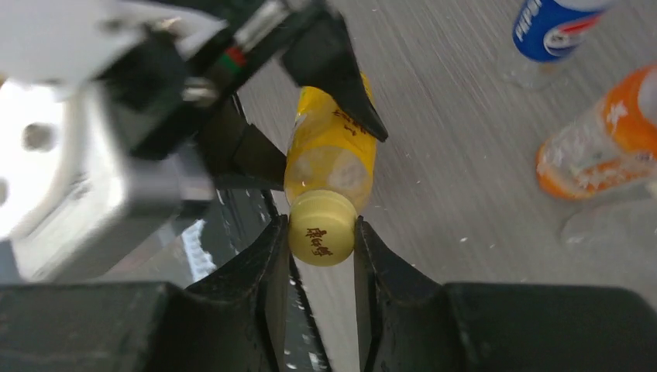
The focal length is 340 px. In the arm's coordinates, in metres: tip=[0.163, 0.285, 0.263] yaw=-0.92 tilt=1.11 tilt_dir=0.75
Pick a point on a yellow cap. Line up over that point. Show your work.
Yellow cap: pixel (322, 211)
Where the gripper would land: (323, 224)
Gap right in the picture: about 0.004 m
Gap up in the picture: about 0.003 m
Picture right, in the arm's axes = (cos(yaw), sin(yaw)) = (cos(-0.92), sin(-0.92)) = (0.606, -0.796)
Picture up, in the arm's axes = (-sin(yaw), cos(yaw)) = (0.796, 0.606)
Move = gap right * picture right + gap up * picture up = 0.004 * (0.606, -0.796) + 0.003 * (0.796, 0.606) = (0.005, -0.001) m
Target = tip + move = (0.163, 0.285) + (0.005, -0.001) = (0.168, 0.284) m
Length of the move = sqrt(0.005^2 + (-0.001)^2) = 0.005 m
Lined up to begin with (within 0.02 m)? 0.005 < 0.02, so yes
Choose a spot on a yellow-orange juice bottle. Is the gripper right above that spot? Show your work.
Yellow-orange juice bottle: pixel (331, 154)
Where the gripper would land: (323, 224)
Gap right in the picture: about 0.002 m
Gap up in the picture: about 0.036 m
Picture right, in the arm's axes = (cos(yaw), sin(yaw)) = (cos(-0.92), sin(-0.92)) = (0.606, -0.796)
Picture up, in the arm's axes = (-sin(yaw), cos(yaw)) = (0.796, 0.606)
Move = gap right * picture right + gap up * picture up = 0.002 * (0.606, -0.796) + 0.036 * (0.796, 0.606) = (0.030, 0.020) m
Target = tip + move = (0.163, 0.285) + (0.030, 0.020) = (0.193, 0.305) m
Length of the move = sqrt(0.030^2 + 0.020^2) = 0.036 m
Lined up (within 0.02 m)? 0.036 >= 0.02, so no
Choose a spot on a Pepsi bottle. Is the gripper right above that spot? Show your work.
Pepsi bottle: pixel (553, 23)
Where the gripper would land: (323, 224)
Gap right in the picture: about 0.164 m
Gap up in the picture: about 0.173 m
Picture right, in the arm's axes = (cos(yaw), sin(yaw)) = (cos(-0.92), sin(-0.92)) = (0.606, -0.796)
Picture up, in the arm's axes = (-sin(yaw), cos(yaw)) = (0.796, 0.606)
Move = gap right * picture right + gap up * picture up = 0.164 * (0.606, -0.796) + 0.173 * (0.796, 0.606) = (0.237, -0.026) m
Target = tip + move = (0.163, 0.285) + (0.237, -0.026) = (0.400, 0.259) m
Length of the move = sqrt(0.237^2 + (-0.026)^2) = 0.238 m
Lined up (within 0.02 m)? 0.238 >= 0.02, so no
